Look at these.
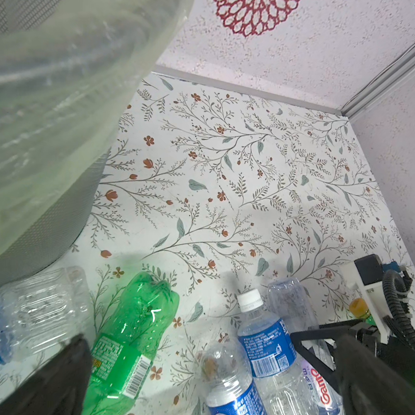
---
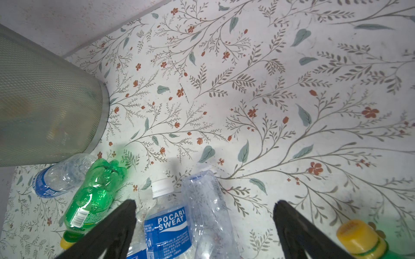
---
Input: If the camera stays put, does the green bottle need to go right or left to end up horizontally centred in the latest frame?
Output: Right.
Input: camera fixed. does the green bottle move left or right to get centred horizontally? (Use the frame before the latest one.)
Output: Right.
